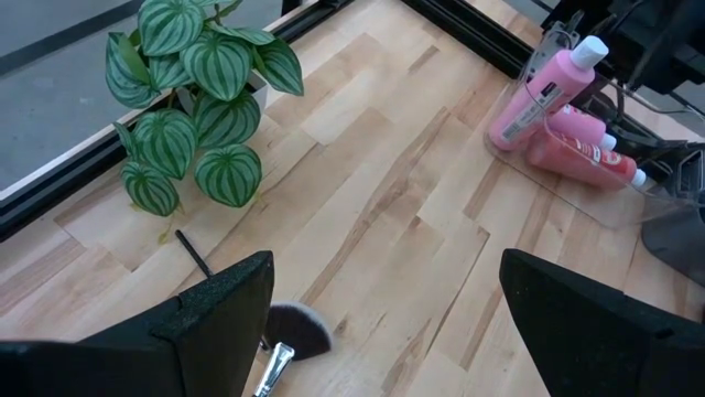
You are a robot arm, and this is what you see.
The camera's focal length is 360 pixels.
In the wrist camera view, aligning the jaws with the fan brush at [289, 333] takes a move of 0.070m to the left and 0.163m down.
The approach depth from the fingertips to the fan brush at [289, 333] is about 0.161m.
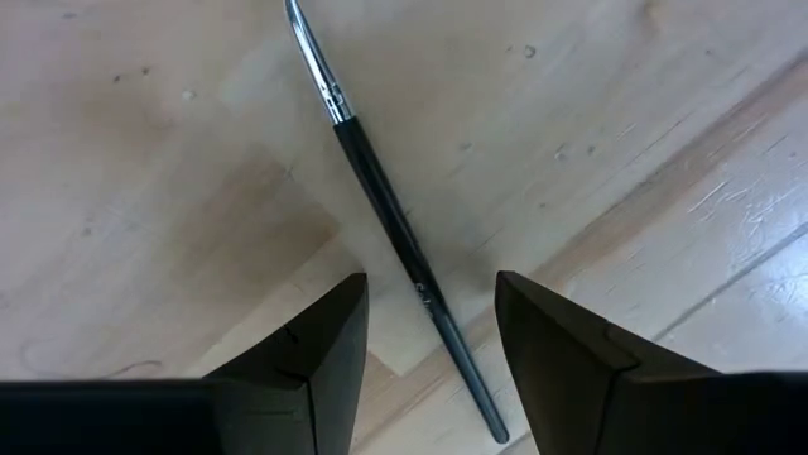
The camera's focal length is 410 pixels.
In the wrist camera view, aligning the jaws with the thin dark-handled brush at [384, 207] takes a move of 0.015m to the left and 0.023m up.
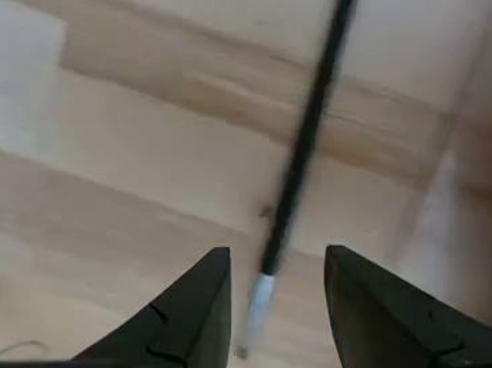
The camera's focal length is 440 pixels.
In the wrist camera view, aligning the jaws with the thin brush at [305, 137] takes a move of 0.008m to the right and 0.024m up.
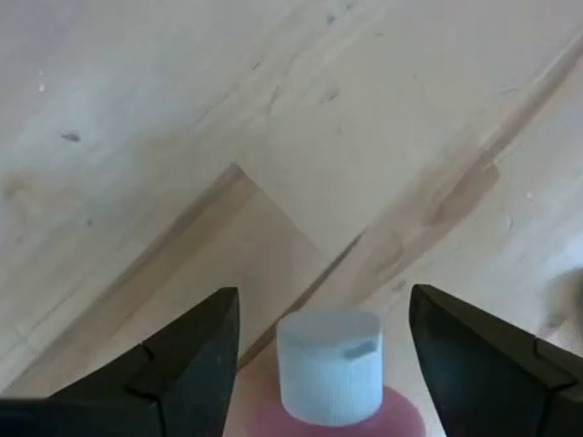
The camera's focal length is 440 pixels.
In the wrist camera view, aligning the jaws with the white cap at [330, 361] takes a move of 0.002m to the left and 0.008m down.
